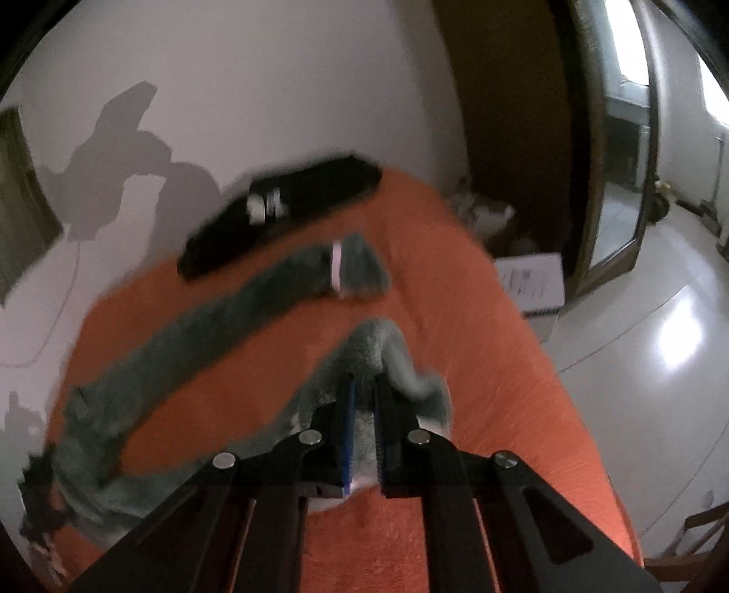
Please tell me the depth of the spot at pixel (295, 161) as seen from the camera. Close to 868 millimetres.
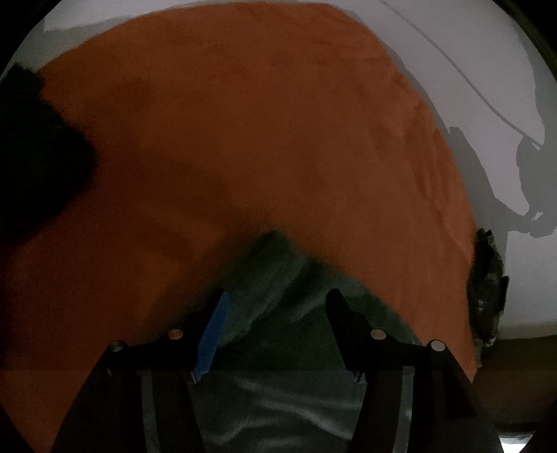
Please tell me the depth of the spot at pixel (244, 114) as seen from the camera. Close to 197 millimetres.
